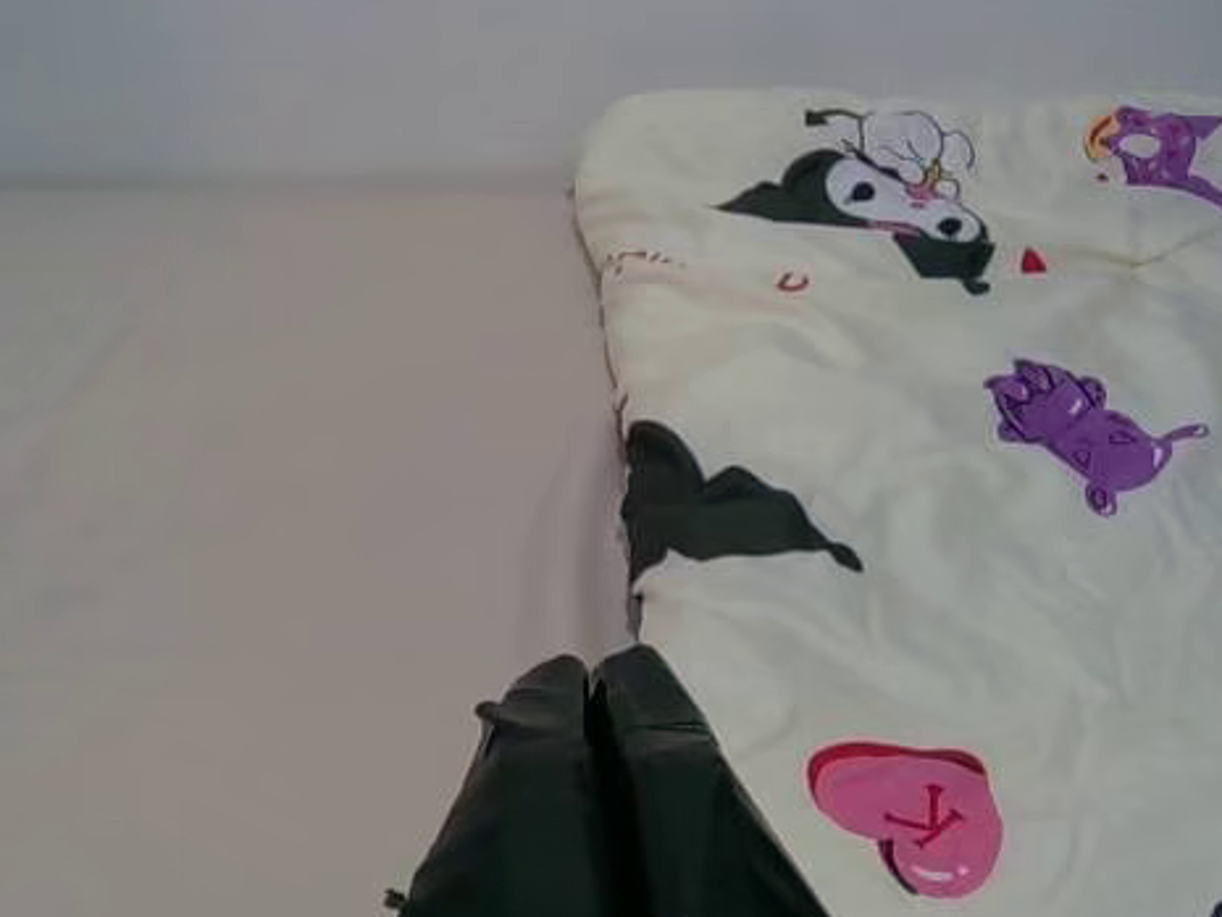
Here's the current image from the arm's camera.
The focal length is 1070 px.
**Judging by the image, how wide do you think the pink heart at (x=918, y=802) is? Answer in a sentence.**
From the image, the width of the pink heart at (x=918, y=802) is estimated at 64 millimetres.

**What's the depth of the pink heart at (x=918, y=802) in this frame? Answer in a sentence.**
The pink heart at (x=918, y=802) appears at a camera distance of 392 millimetres.

